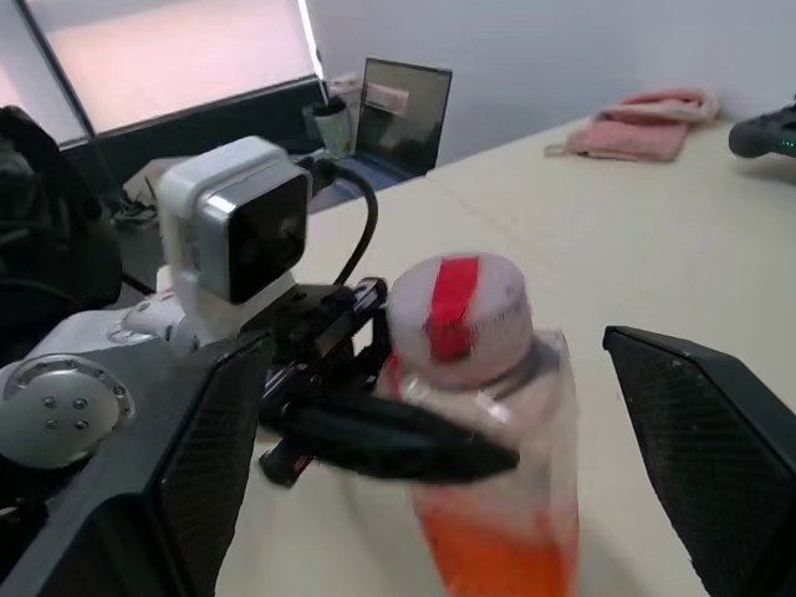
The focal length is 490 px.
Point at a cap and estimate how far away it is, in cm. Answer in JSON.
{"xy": [457, 310], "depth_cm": 11.7}
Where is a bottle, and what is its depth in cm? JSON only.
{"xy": [470, 361], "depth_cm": 12.1}
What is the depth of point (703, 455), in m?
0.072
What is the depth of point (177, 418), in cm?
6.6
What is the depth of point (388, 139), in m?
1.079
